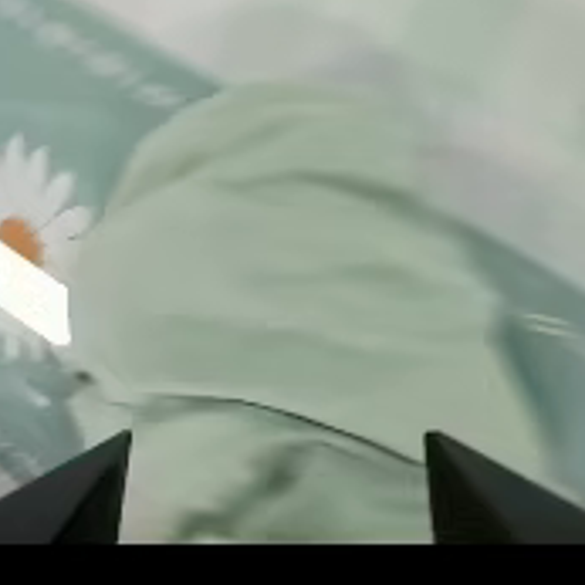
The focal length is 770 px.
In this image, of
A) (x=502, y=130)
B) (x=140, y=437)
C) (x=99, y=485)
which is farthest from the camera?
(x=140, y=437)

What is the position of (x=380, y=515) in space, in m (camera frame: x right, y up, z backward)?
(0.042, -0.107, -0.371)

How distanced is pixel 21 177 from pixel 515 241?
10.81 inches

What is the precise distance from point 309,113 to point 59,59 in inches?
5.94

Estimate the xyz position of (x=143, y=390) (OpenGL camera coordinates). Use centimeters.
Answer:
(-7.9, -5.2, -41.1)

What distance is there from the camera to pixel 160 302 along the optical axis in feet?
1.30

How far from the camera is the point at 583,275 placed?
0.986ft

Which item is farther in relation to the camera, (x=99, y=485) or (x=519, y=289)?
(x=519, y=289)

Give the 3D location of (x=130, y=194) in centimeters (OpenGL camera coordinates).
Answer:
(-8.3, 5.0, -39.6)

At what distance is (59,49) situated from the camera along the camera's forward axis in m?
0.40

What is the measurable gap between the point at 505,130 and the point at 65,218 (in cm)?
24.0

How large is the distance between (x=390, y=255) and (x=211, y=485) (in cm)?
15.6

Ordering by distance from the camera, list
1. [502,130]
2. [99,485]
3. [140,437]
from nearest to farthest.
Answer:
[99,485] < [502,130] < [140,437]

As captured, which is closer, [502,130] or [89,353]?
[502,130]

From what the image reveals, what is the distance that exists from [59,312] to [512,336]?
258mm

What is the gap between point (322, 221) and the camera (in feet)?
1.14

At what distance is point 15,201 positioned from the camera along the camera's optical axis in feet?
1.45

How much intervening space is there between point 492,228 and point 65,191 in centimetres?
23.1

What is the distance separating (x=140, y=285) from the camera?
1.319 ft

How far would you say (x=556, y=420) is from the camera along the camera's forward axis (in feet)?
1.04

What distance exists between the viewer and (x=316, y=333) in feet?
1.19

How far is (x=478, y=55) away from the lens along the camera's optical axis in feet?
0.99

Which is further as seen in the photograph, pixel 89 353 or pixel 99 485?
pixel 89 353
